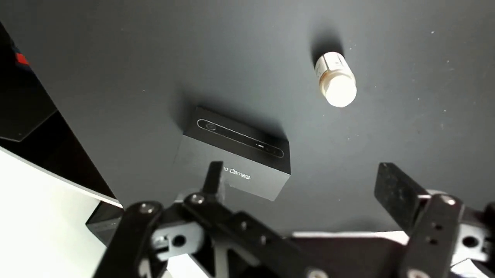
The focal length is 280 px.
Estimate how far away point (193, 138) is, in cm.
47.5
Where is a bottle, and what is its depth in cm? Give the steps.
Location: (334, 72)
Endpoints: (320, 88), (351, 70)
Span in pixels = √((351 − 320)² + (88 − 70)²) = 36 px
Real span ≈ 5.0 cm
Depth = focal length × real span / span in pixels = 280 × 5.0 / 36 = 38.9 cm
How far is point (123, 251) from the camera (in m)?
0.085
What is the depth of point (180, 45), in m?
0.481
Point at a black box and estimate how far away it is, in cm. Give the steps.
Location: (219, 139)
Endpoints: (182, 138), (290, 173)
Span in pixels = √((290 − 182)² + (173 − 138)²) = 114 px
Real span ≈ 19.6 cm
Depth = focal length × real span / span in pixels = 280 × 19.6 / 114 = 48.1 cm
